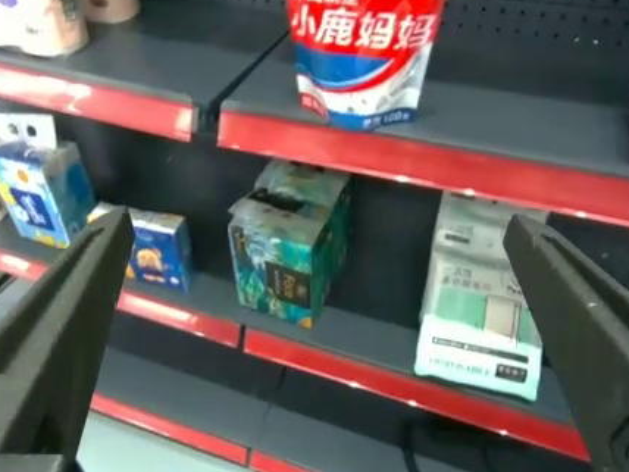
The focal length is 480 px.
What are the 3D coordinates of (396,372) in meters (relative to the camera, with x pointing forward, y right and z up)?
(0.715, 0.119, -0.202)

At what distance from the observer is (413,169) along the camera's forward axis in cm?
48.1

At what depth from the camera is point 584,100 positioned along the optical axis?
0.547 m

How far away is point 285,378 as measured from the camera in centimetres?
106.4

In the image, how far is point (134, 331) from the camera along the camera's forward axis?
1121 mm

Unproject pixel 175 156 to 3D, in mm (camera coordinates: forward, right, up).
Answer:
(900, -262, 148)

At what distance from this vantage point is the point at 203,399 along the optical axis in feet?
3.307

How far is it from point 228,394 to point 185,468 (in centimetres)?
17.9

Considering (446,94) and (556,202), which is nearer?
(556,202)

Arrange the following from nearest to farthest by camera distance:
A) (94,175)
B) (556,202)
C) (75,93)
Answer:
(556,202) < (75,93) < (94,175)

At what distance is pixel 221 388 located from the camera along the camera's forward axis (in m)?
1.030

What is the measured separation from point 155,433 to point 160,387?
0.384 feet

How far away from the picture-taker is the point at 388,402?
104.6 centimetres

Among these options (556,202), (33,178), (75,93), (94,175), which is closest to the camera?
(556,202)

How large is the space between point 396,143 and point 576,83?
26.2 centimetres

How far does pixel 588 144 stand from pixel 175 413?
869 millimetres

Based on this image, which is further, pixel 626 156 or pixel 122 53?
pixel 122 53

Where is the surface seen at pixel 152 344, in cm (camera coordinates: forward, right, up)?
(109.7, -37.9, -25.4)

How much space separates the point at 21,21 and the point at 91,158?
0.419 meters

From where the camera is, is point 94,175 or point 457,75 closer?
point 457,75

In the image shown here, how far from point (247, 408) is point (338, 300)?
0.366 metres

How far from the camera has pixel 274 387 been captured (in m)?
1.046

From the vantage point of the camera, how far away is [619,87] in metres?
0.574
